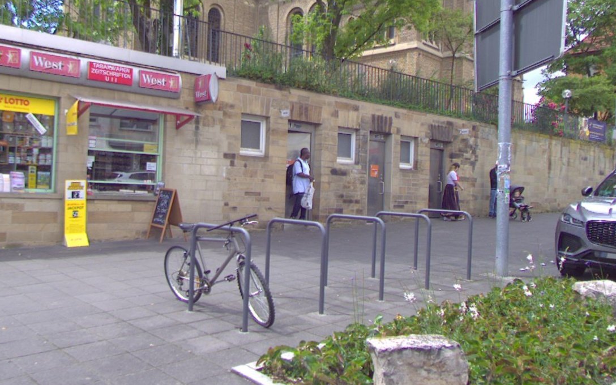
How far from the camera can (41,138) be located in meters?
9.35

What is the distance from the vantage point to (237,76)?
1191cm

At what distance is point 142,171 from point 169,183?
1.77 metres

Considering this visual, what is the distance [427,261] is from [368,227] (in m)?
4.32

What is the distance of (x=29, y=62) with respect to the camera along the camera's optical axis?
29.0 ft

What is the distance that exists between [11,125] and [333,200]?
760cm

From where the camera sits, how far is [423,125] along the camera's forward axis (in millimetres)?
16253

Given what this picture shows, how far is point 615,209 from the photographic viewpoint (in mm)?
7937

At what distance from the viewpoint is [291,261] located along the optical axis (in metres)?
8.58

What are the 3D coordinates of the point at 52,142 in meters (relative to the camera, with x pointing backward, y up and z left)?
(-9.48, 0.84, 4.50)

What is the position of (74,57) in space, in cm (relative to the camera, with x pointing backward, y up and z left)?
(-934, 226, 406)

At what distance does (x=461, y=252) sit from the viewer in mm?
10392

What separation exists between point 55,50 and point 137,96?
5.59 ft

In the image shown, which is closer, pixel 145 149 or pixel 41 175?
pixel 41 175

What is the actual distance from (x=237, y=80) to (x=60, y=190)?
437 centimetres

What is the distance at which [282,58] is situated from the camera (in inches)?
492

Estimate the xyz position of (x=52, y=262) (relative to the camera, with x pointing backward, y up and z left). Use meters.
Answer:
(-7.57, -0.95, 3.58)

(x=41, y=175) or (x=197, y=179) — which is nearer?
(x=41, y=175)

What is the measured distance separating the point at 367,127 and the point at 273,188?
339 cm

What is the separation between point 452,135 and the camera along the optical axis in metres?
17.1

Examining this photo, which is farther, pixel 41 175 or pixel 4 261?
pixel 41 175

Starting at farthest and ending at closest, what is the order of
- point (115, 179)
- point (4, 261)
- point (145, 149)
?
point (115, 179) → point (145, 149) → point (4, 261)

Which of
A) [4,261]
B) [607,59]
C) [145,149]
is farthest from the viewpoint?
[607,59]
